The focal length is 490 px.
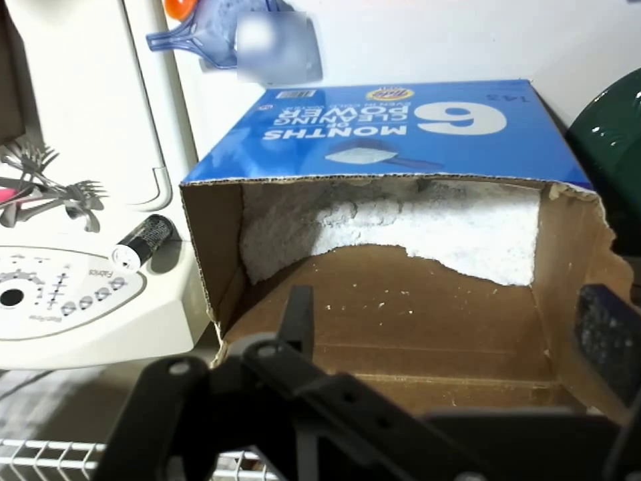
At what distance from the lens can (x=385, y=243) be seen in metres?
0.545

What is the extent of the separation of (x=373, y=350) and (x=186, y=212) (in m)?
0.191

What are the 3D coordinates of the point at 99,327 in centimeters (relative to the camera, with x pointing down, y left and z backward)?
(11.3, 28.3, -65.3)

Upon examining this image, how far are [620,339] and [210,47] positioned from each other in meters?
0.471

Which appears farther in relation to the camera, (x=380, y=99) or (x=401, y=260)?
(x=401, y=260)

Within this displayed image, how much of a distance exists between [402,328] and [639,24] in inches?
14.73

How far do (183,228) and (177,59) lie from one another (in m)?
0.223

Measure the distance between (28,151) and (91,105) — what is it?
127mm

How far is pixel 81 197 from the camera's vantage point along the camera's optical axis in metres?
0.685

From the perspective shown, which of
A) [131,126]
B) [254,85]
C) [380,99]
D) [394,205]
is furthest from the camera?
[131,126]

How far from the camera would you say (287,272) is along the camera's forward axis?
525 millimetres

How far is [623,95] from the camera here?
1.601ft

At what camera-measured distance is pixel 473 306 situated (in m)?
0.449

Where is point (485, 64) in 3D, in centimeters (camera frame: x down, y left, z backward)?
(-18.5, -17.3, -50.6)

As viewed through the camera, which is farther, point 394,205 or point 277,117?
point 394,205

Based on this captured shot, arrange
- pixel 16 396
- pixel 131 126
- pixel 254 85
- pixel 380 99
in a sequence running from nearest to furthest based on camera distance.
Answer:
1. pixel 380 99
2. pixel 254 85
3. pixel 131 126
4. pixel 16 396

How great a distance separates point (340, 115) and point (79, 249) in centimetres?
46.7

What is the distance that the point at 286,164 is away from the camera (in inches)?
14.38

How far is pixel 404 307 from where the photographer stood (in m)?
0.460

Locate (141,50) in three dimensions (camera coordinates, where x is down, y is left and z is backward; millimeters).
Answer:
(-212, 198, -565)

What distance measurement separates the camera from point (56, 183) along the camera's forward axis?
0.683 metres

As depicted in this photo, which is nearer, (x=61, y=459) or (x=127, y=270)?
(x=61, y=459)

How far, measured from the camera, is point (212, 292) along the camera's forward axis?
43.0cm
